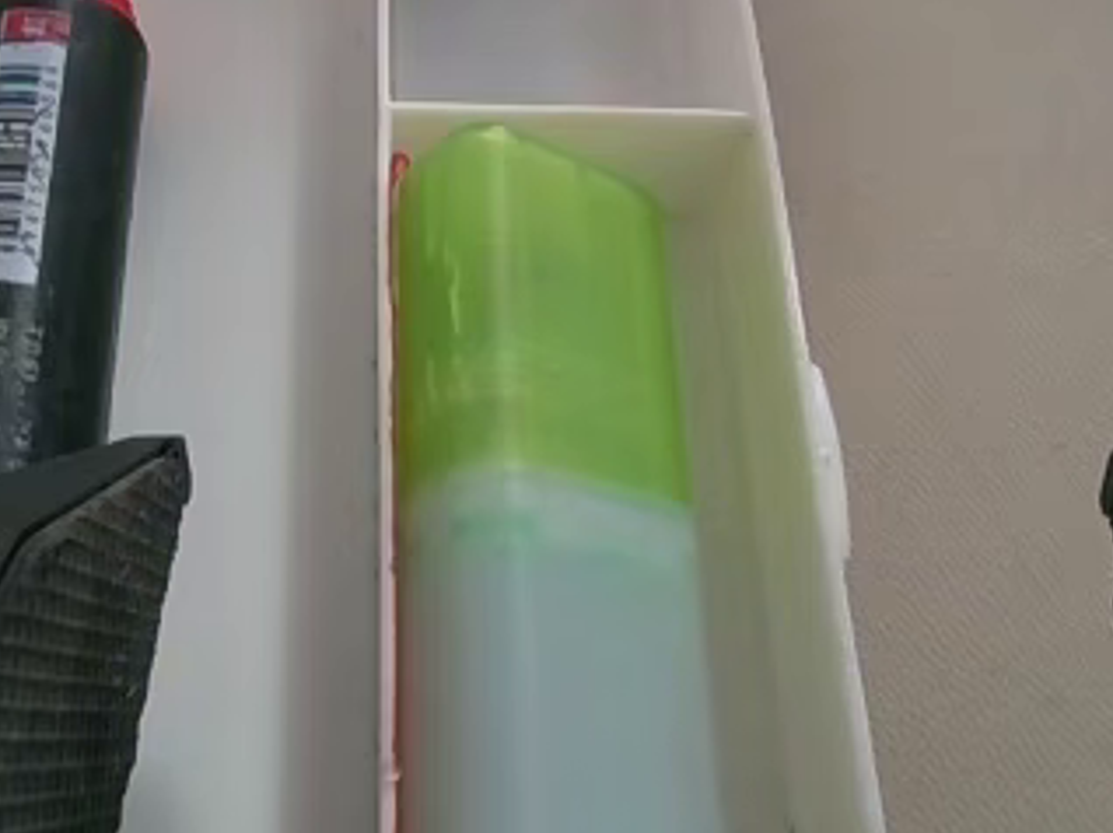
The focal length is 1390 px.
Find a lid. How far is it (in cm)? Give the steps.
Pixel: (533, 257)
Edge pixels: (401, 316), (670, 311)
Span in the image = √((670 - 401)² + (316 - 311)²) = 269 px
Physical span ≈ 2.6 cm
Depth = focal length × physical span / span in the image = 1390 × 2.6 / 269 = 13.4 cm
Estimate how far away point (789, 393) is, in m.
0.130
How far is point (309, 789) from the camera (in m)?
0.122
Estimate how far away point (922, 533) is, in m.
0.137
